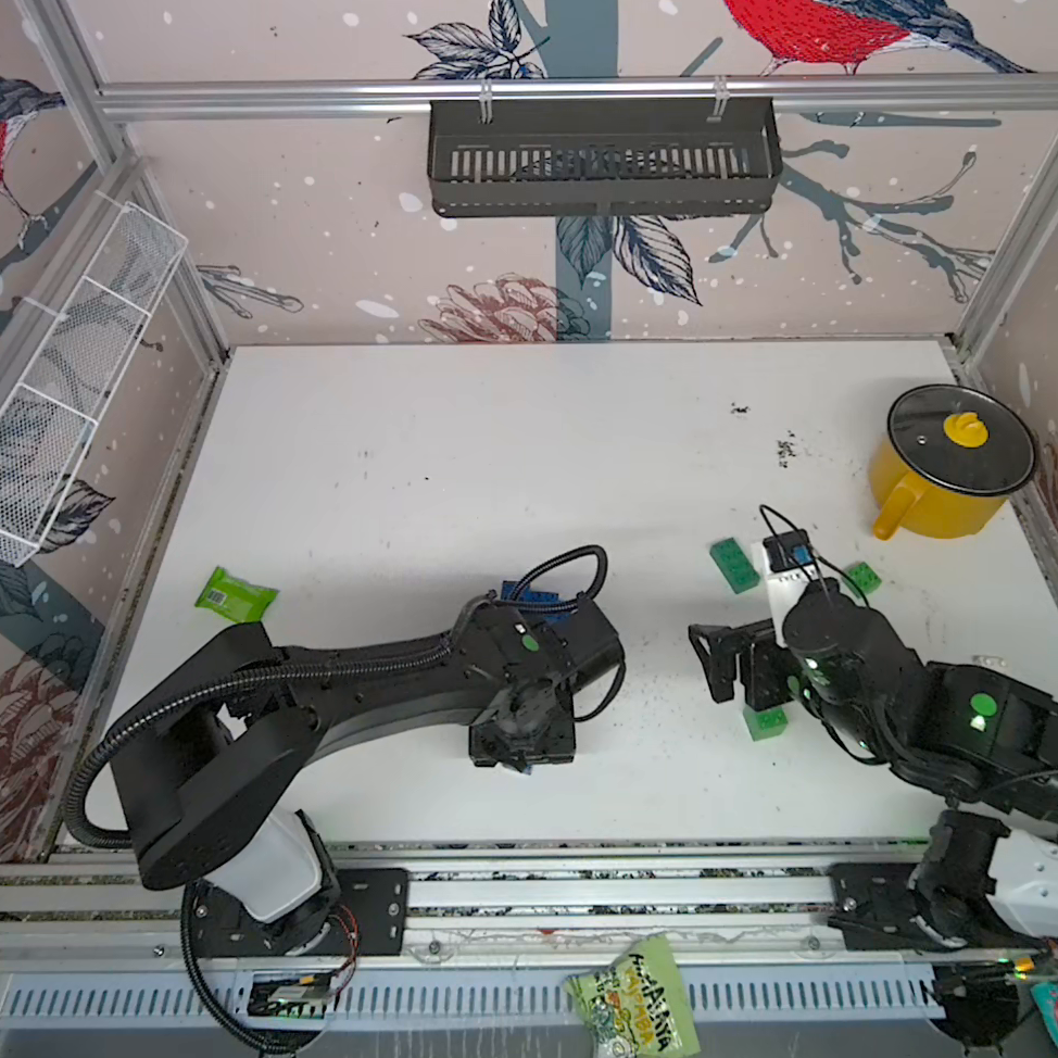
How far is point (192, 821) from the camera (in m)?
0.43
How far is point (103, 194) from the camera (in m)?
0.91
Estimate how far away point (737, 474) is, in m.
1.09
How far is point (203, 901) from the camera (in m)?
0.75
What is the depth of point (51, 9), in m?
0.85
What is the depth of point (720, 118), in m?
0.94
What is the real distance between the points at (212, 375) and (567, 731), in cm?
83.7
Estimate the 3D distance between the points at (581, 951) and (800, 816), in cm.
25.3
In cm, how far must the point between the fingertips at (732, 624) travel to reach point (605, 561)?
13.9
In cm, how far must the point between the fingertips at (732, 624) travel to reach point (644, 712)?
18.1
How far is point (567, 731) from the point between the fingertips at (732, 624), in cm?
18.9
